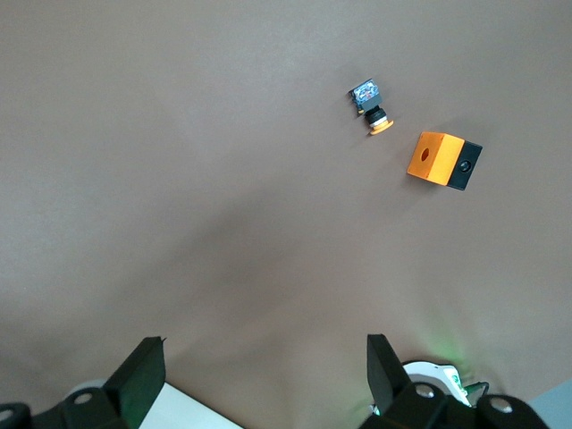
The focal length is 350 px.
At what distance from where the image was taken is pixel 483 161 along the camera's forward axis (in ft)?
1.94

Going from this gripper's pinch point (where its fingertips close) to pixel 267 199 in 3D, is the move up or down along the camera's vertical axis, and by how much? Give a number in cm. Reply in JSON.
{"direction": "up", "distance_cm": 8.7}

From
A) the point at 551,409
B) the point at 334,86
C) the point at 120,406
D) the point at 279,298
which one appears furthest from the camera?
the point at 551,409

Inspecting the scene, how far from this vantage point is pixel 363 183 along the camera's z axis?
1.915ft

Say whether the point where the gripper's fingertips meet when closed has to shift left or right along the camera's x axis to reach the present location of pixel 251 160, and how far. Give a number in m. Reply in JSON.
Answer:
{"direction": "left", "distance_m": 0.048}

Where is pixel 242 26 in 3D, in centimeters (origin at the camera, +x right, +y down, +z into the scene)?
(-6.6, -27.7, 50.1)

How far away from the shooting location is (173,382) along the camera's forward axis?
25.83 inches

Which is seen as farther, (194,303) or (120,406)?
(194,303)

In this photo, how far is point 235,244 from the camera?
593 mm

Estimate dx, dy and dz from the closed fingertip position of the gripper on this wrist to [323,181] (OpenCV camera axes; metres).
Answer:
(0.069, -0.116, 0.413)

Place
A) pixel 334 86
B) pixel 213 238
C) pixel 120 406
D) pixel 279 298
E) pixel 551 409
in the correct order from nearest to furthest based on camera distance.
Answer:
pixel 120 406
pixel 334 86
pixel 213 238
pixel 279 298
pixel 551 409

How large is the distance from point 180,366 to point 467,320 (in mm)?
567

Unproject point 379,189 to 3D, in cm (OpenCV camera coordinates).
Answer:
(15.6, -4.6, 58.9)

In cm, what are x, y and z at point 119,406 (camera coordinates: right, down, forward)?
(-5.5, 6.2, 11.2)

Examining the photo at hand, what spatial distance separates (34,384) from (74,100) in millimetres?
519

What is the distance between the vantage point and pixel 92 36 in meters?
0.49

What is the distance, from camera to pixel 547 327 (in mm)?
704

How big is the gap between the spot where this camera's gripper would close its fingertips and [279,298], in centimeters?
47.3

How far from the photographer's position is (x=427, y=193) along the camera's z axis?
0.60m

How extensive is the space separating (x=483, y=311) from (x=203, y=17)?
720mm

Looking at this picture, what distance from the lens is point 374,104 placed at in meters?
0.52

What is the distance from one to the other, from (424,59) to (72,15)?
0.52 meters

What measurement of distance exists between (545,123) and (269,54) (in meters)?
0.48

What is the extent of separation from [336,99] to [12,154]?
0.50m

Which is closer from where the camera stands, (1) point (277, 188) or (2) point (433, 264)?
(1) point (277, 188)

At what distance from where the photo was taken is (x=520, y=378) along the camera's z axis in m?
0.74

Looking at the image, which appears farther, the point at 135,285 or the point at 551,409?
the point at 551,409
